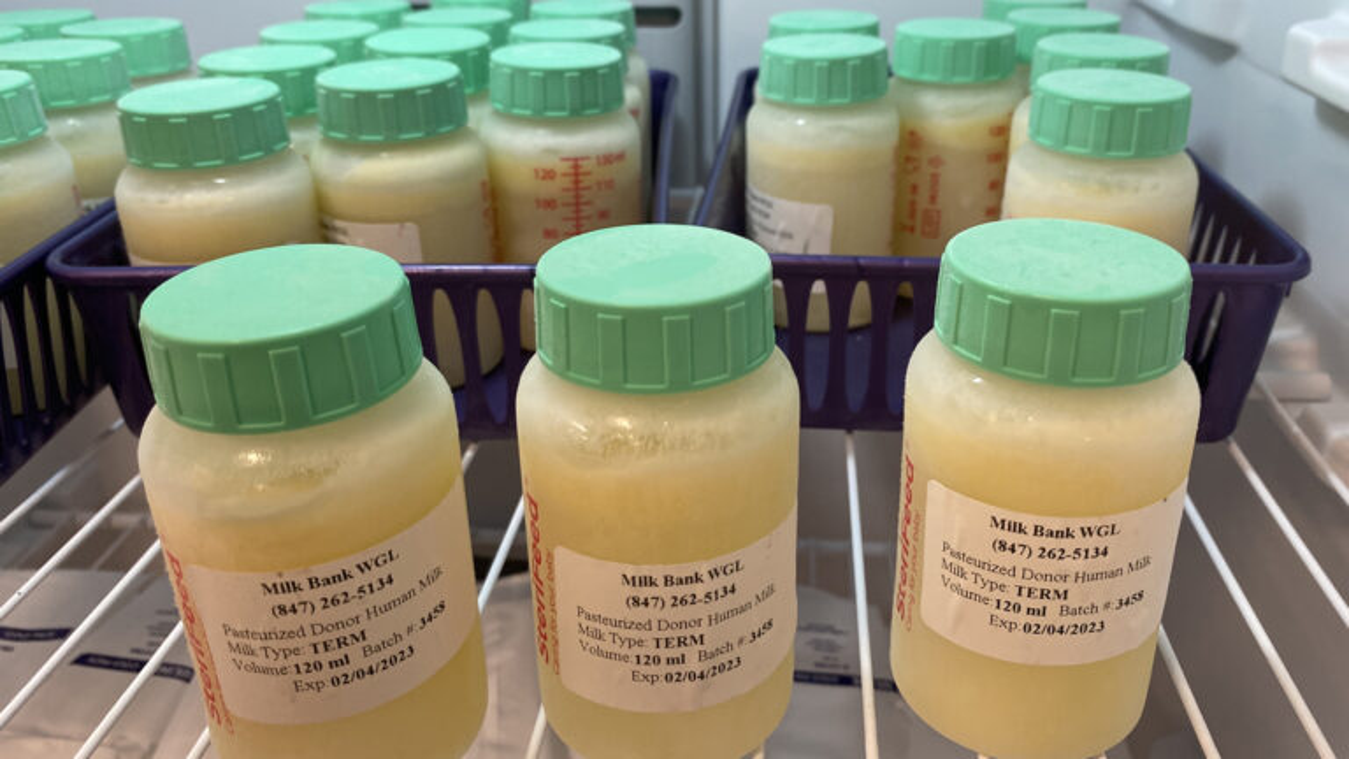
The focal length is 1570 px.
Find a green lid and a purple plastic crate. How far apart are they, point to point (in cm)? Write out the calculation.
Green lid: pixel (278, 339), depth ~ 28.8 cm
Purple plastic crate: pixel (884, 348), depth ~ 40.1 cm
Offset in the image plane ~ 12.7 cm
Depth offset = 40.1 - 28.8 = 11.3 cm
Distance = sqrt(offset in the image plane**2 + depth offset**2) = sqrt(12.7**2 + 11.3**2) = 17.0 cm
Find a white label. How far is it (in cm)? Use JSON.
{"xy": [334, 624], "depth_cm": 30.7}
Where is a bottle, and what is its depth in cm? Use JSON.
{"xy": [408, 181], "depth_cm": 40.7}
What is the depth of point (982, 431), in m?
0.308
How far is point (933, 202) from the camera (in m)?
0.465
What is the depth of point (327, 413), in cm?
29.5
